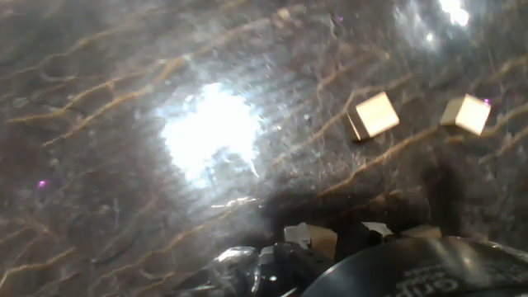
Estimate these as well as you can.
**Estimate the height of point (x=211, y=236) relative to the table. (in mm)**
Relative to the table, the height of point (x=211, y=236) is 0 mm.

